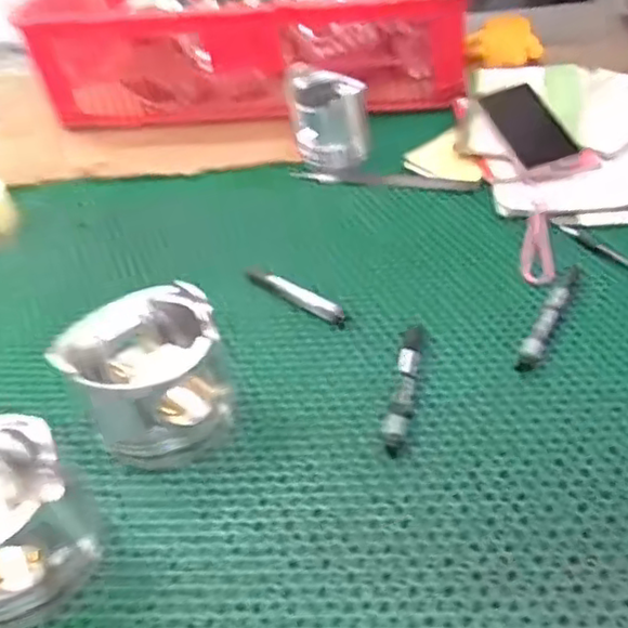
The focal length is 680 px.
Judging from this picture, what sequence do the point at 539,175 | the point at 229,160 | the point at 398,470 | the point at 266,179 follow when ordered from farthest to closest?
1. the point at 229,160
2. the point at 266,179
3. the point at 539,175
4. the point at 398,470

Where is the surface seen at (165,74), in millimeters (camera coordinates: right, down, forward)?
(-192, -316, 1006)

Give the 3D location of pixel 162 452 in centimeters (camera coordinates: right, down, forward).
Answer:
(-11.7, 11.2, 55.1)

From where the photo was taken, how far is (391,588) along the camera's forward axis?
42.6cm

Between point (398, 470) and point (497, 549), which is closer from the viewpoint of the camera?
point (497, 549)

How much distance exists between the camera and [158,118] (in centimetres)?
104.2

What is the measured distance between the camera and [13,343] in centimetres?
73.5

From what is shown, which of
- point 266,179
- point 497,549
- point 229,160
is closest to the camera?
point 497,549

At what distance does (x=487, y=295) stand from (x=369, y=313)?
117 mm

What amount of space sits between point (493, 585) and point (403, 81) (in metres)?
0.772

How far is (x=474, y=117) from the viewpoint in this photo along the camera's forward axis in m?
0.855

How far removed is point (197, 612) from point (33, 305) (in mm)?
435

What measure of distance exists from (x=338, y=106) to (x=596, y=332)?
436mm

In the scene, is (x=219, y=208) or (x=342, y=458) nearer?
(x=342, y=458)

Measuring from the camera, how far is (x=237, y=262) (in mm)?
753

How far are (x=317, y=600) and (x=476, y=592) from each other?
10.4 cm

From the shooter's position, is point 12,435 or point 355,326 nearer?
point 12,435

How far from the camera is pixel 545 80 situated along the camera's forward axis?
89.9cm

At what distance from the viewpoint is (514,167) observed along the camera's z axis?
787 millimetres

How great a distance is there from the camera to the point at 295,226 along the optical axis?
78.5 cm

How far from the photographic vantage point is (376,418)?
1.791ft

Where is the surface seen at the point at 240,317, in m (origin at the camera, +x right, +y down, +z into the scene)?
(-0.067, 0.007, 0.680)

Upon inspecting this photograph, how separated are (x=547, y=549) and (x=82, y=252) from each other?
593 millimetres
